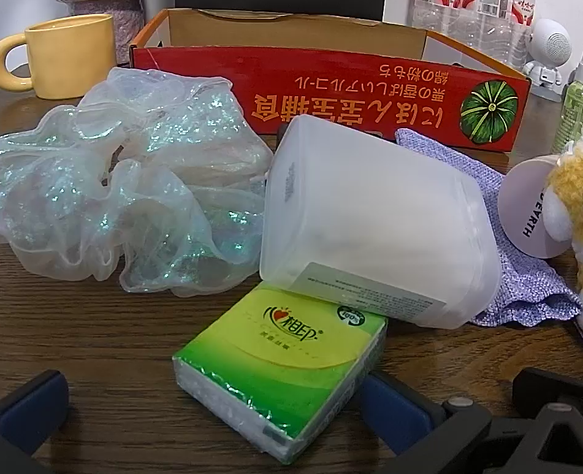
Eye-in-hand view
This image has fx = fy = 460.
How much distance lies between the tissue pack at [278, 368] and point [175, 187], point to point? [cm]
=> 8.4 cm
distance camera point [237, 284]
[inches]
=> 7.8 in
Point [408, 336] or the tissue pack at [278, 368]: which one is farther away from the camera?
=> point [408, 336]
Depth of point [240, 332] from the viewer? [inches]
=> 6.0 in
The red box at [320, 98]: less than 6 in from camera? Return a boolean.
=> false
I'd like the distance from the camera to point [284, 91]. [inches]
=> 13.0 in
